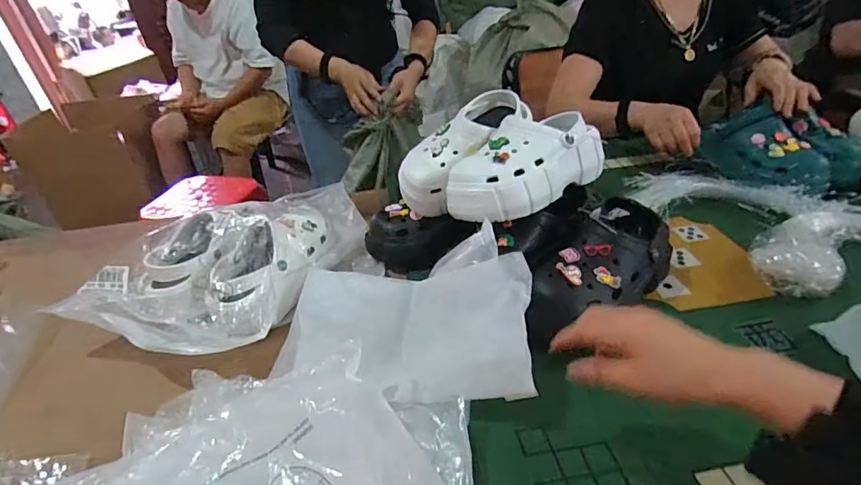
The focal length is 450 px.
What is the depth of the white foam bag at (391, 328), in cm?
55.0
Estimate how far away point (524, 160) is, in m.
0.607
